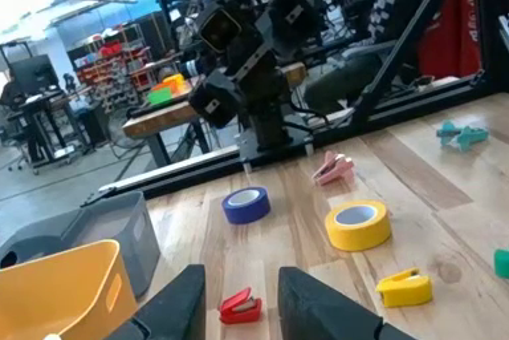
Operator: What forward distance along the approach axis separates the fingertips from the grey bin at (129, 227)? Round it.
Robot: About 37 cm along the axis.
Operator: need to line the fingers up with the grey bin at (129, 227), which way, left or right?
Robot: Confirmed: left.
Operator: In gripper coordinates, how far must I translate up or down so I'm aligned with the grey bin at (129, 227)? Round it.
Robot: You'd move 12 cm down.
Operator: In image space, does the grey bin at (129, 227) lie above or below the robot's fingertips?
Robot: The grey bin at (129, 227) appears above the robot's fingertips in the photo.
